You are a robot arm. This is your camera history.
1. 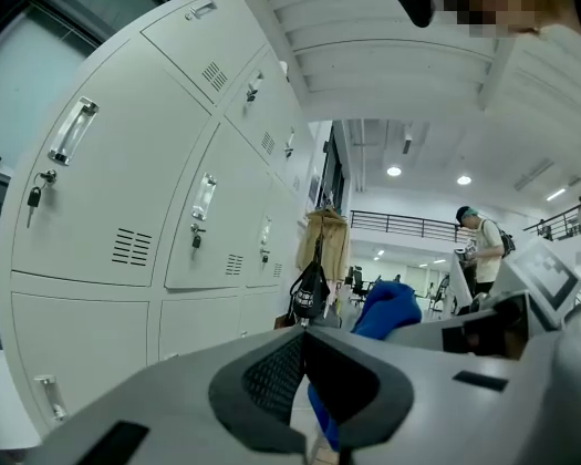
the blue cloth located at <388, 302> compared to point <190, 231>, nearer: The blue cloth located at <388, 302>
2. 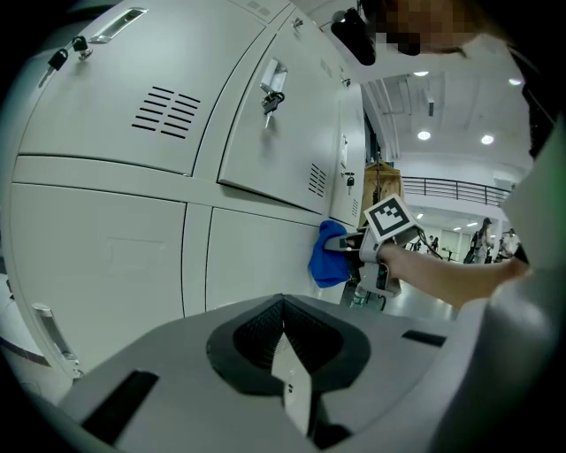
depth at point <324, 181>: 0.3 m
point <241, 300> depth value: 0.2 m
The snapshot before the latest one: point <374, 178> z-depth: 5.5 m
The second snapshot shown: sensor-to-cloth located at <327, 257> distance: 0.3 m
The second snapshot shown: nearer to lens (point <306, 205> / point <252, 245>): Point <252, 245>
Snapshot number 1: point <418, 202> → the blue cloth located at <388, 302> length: 6.8 m
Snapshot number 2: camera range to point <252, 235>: 0.2 m
